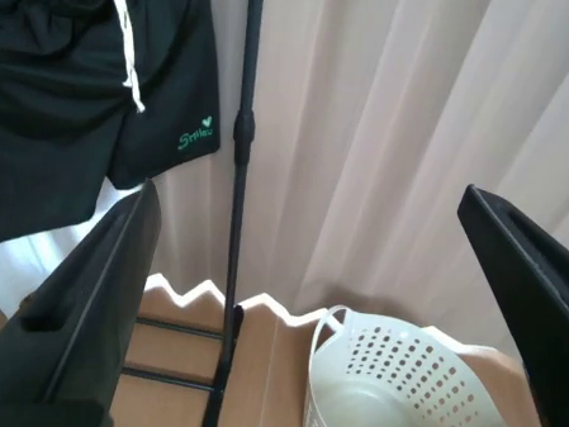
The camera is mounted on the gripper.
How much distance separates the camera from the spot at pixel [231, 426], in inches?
40.4 in
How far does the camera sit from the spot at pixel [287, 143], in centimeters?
94.6 cm
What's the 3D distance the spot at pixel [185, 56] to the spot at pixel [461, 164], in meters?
0.602 m
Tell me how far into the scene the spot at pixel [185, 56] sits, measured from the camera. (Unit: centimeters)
67.1 cm
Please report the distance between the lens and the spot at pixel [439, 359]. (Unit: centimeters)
103.5 cm
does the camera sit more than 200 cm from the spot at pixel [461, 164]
no
